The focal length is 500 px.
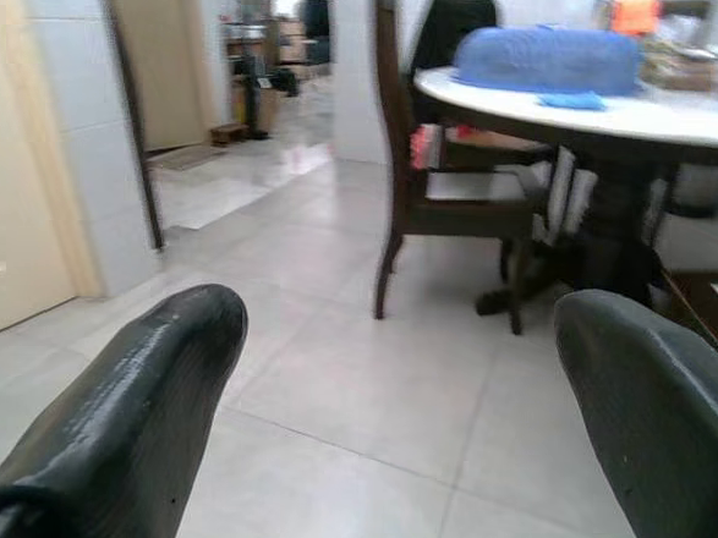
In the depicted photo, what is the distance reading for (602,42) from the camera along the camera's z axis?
1.070 metres

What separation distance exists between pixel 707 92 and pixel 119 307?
1627mm

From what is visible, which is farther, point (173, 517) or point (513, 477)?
point (513, 477)

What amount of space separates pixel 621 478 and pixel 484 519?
902 mm

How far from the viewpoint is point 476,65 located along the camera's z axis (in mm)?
1180

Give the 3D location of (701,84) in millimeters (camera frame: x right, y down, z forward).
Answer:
(808, -434, 1167)

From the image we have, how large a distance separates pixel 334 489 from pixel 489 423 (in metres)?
0.359

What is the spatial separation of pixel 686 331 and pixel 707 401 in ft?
0.048

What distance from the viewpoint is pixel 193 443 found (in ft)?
0.255

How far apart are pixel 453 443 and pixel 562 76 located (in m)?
0.834

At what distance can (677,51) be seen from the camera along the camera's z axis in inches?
47.59

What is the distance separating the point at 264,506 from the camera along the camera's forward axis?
89.4 cm

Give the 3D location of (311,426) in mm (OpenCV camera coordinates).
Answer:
(-102, 336, 1054)

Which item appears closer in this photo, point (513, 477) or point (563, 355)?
point (563, 355)

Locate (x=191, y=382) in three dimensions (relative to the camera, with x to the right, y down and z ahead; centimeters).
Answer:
(-2.6, 1.8, 7.6)

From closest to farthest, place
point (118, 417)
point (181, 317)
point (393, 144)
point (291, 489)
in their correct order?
point (118, 417), point (181, 317), point (291, 489), point (393, 144)

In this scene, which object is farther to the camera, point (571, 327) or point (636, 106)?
point (636, 106)

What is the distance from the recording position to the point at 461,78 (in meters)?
1.227

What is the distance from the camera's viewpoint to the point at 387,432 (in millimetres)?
1036

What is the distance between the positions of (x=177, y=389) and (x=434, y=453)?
99.7 centimetres

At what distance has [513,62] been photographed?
1.130 m

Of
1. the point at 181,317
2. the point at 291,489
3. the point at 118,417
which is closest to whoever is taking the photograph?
the point at 118,417

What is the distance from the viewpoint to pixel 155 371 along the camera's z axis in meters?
0.068
